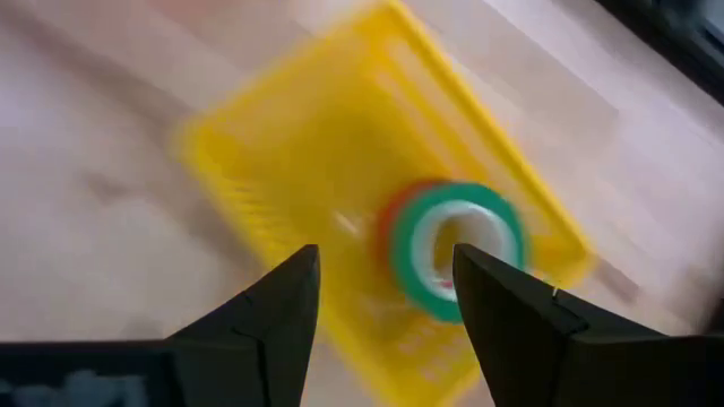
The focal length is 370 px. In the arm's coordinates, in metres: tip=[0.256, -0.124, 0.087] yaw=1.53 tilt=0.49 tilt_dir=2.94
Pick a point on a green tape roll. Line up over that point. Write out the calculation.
Green tape roll: at (404, 252)
Spot straight below the gripper: (363, 254)
Gap right in the image ≈ 0.015 m
Gap up in the image ≈ 0.002 m
Image right, in the arm's axes = (cos(yaw), sin(yaw)) = (cos(1.53), sin(1.53)) = (0.041, 0.999)
Image up, in the arm's axes = (-sin(yaw), cos(yaw)) = (-0.999, 0.041)
Move = gap right × image right + gap up × image up = 0.015 × (0.041, 0.999) + 0.002 × (-0.999, 0.041) = (-0.001, 0.015) m
Target = tip + move = (0.256, -0.124) + (-0.001, 0.015) = (0.255, -0.109) m
Length of the move = √((-0.001)² + 0.015²) = 0.015 m
Lined up already (within 0.02 m)? 0.015 < 0.02, so yes
